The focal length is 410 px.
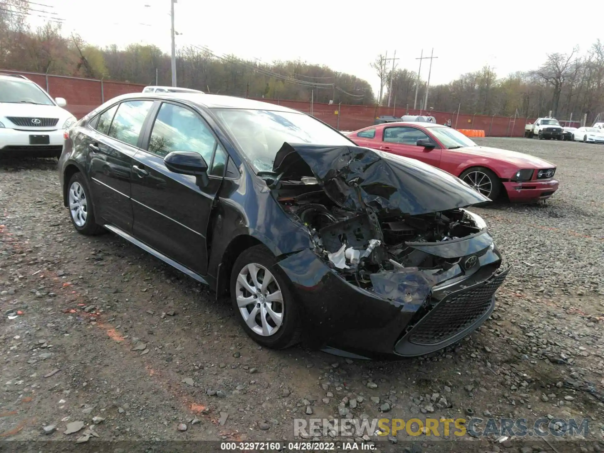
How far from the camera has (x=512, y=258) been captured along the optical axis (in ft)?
15.8

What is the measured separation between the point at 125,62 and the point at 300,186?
51.5m

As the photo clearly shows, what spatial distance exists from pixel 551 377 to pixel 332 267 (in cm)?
168

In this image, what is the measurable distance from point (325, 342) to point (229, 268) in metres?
0.92

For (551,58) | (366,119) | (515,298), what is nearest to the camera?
(515,298)

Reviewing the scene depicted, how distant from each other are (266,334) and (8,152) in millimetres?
7346

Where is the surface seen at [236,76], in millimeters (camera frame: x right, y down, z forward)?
(-8392, -19230, 52719)

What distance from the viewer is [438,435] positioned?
2.23 metres

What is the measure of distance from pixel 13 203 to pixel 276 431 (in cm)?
532

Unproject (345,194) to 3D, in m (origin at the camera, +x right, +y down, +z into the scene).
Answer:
(0.30, -0.22, 2.85)

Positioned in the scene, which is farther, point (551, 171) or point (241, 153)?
point (551, 171)

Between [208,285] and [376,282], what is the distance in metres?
1.36

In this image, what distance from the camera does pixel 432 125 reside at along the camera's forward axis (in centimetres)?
847

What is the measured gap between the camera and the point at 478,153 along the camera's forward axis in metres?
7.70

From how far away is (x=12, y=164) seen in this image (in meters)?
8.16

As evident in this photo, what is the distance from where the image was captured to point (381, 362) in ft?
9.17

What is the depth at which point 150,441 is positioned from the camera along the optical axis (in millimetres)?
2066

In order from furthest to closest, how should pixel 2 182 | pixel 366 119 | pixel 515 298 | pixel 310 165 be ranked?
pixel 366 119 → pixel 2 182 → pixel 515 298 → pixel 310 165

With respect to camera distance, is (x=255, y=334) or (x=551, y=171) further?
(x=551, y=171)

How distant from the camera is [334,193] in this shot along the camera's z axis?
9.39ft

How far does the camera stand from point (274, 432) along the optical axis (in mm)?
2174

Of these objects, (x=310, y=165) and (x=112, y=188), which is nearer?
(x=310, y=165)

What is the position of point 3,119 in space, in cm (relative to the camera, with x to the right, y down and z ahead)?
(-539, -193, 741)
